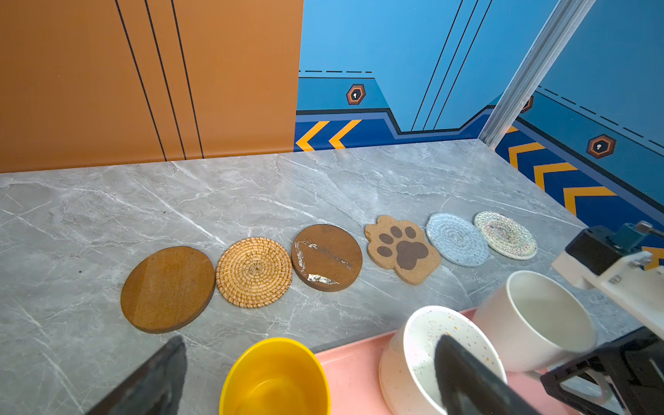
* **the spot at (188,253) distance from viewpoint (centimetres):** 34.8
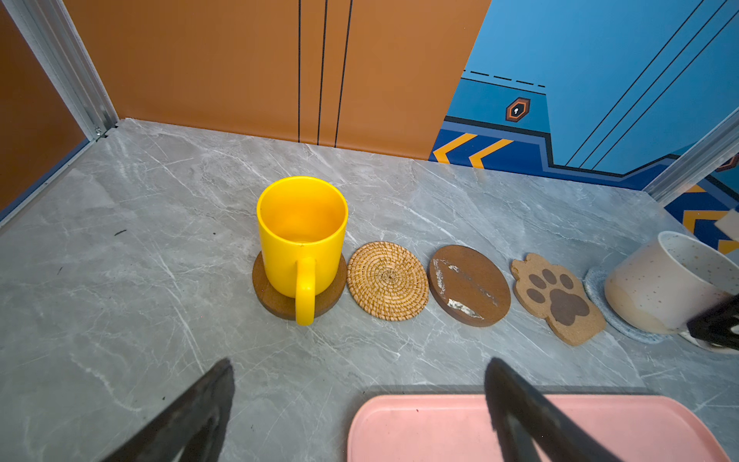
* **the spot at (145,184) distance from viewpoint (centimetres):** 36.1
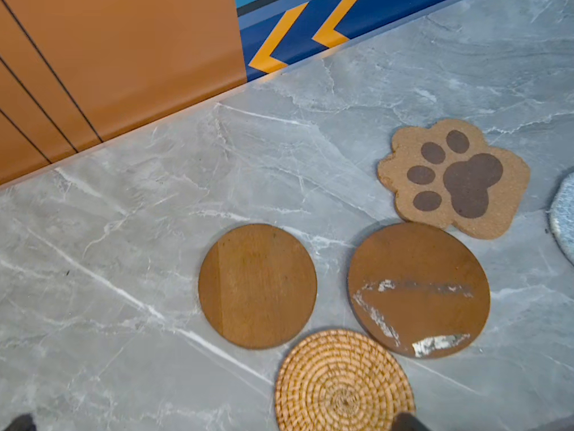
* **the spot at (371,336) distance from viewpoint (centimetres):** 33.5
